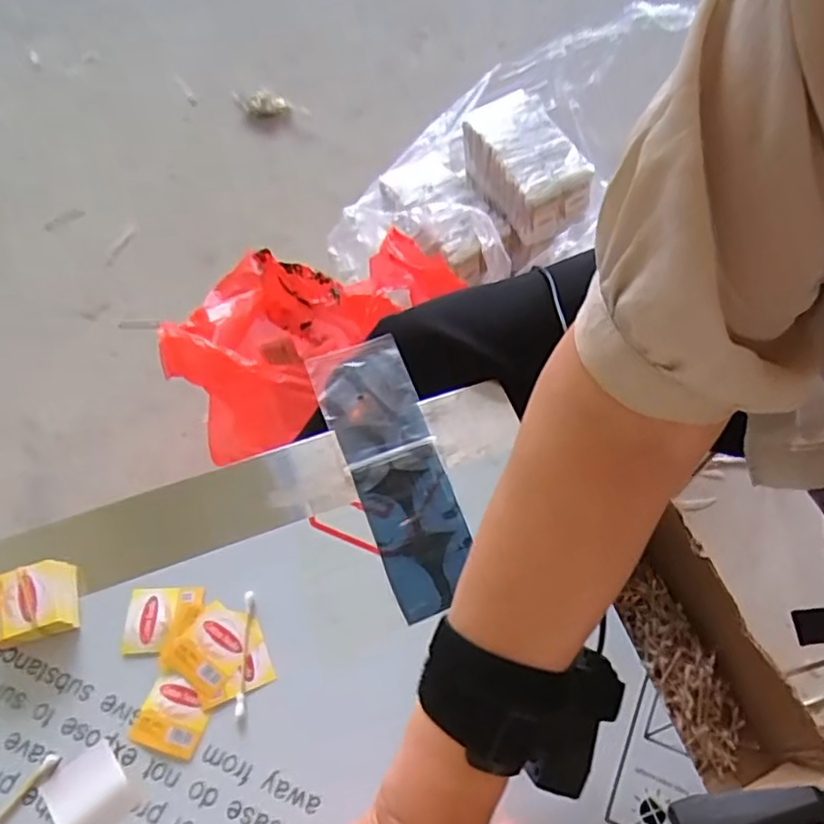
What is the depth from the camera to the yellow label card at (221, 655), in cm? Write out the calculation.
Opposite edges: (203, 607), (274, 679)
Actual span across the view ~ 6.0 cm
Apparent span = sqrt((274 - 203)**2 + (679 - 607)**2) = 101 px
Focal length ~ 640 px
Distance from the camera = focal length * actual span / apparent span = 640 * 6.0 / 101 = 38.0 cm
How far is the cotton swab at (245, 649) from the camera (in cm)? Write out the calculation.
Opposite edges: (251, 590), (239, 724)
Actual span across the view ~ 8.0 cm
Apparent span = sqrt((251 - 239)**2 + (724 - 590)**2) = 135 px
Distance from the camera = focal length * actual span / apparent span = 640 * 8.0 / 135 = 37.9 cm
